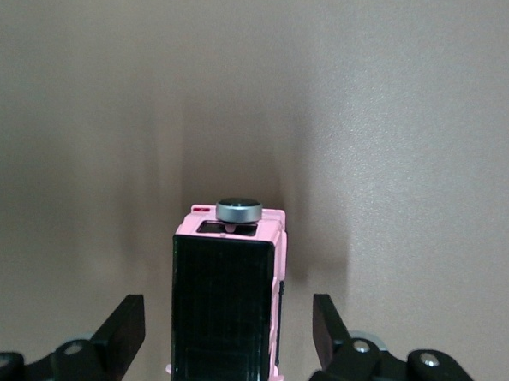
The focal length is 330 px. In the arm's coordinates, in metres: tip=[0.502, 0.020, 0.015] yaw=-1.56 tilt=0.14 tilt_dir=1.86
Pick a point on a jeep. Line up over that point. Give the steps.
Jeep: at (230, 304)
Going straight down, the gripper lands at: (228, 304)
Error right in the picture: about 0.007 m
Error up in the picture: about 0.017 m
Picture right, in the arm's axes = (cos(yaw), sin(yaw)) = (cos(-1.56), sin(-1.56)) = (0.011, -1.000)
Picture up, in the arm's axes = (-sin(yaw), cos(yaw)) = (1.000, 0.011)
Move = error right * picture right + error up * picture up = 0.007 * (0.011, -1.000) + 0.017 * (1.000, 0.011) = (0.017, -0.007) m
New position = tip + move = (0.502, 0.020) + (0.017, -0.007) = (0.519, 0.013) m
Length of the move = sqrt(0.017^2 + (-0.007)^2) = 0.018 m
Lined up before the move (within 0.02 m)? 0.018 < 0.02, so yes
